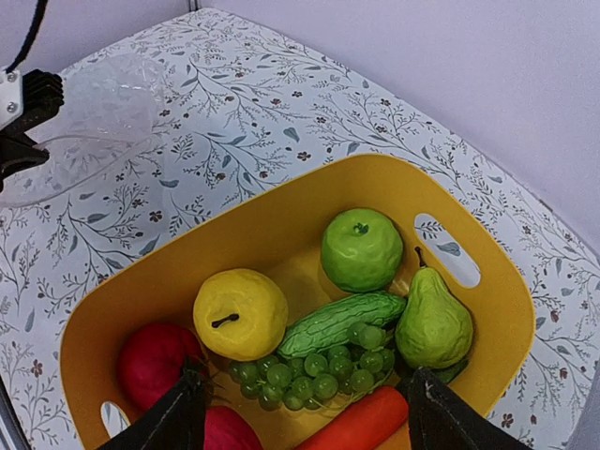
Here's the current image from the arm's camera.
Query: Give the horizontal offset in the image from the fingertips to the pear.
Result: right: 10.3cm
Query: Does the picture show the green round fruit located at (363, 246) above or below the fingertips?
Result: above
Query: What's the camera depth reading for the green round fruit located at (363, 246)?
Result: approx. 26.0cm
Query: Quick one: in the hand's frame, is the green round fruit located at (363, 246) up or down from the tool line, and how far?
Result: down: 4.1cm
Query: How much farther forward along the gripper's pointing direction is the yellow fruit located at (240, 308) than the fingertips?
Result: approx. 11.4cm
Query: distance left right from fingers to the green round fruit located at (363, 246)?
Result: right: 5.1cm
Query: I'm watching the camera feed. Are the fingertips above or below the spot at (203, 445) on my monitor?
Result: above
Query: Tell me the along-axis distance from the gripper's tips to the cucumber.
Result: approx. 12.5cm
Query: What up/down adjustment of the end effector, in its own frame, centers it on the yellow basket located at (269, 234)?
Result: down: 3.3cm
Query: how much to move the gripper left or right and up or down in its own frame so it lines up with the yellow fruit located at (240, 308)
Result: left: 4.5cm, then down: 6.5cm
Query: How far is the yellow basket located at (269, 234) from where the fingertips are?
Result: approx. 17.6cm
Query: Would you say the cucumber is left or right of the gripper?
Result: right
